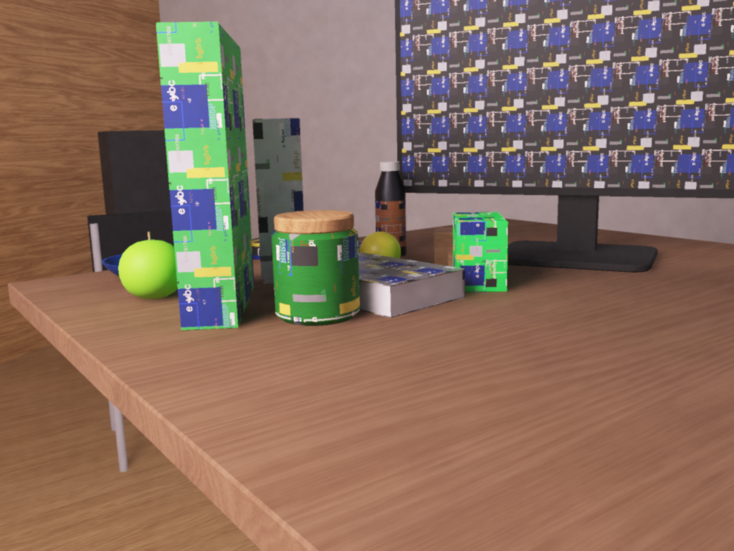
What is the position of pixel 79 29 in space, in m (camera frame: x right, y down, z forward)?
(-1.653, -1.413, 4.006)

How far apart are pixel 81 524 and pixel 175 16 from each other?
355.6cm

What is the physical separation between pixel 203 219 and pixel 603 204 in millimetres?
3536

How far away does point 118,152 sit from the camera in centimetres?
317.8

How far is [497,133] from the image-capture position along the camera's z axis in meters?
1.04

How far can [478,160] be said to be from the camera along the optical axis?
3.483ft

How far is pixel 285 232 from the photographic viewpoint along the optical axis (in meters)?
0.69

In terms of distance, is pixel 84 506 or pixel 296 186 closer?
pixel 296 186

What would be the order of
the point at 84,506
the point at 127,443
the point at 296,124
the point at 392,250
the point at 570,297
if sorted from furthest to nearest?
the point at 127,443 → the point at 84,506 → the point at 392,250 → the point at 296,124 → the point at 570,297

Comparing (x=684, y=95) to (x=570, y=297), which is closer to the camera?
(x=570, y=297)

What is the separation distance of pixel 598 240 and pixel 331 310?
654mm

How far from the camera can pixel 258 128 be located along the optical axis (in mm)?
863

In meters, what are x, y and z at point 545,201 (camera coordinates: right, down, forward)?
(1.024, -0.421, 3.983)

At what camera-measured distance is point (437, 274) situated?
0.77 metres

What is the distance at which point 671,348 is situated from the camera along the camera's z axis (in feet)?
1.98

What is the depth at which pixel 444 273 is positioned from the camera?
2.540 feet

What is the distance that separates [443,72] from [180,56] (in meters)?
0.52

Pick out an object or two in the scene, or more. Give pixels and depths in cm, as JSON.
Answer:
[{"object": "box", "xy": [276, 179], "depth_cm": 87.8}, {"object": "bottle", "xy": [391, 204], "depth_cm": 105.9}]
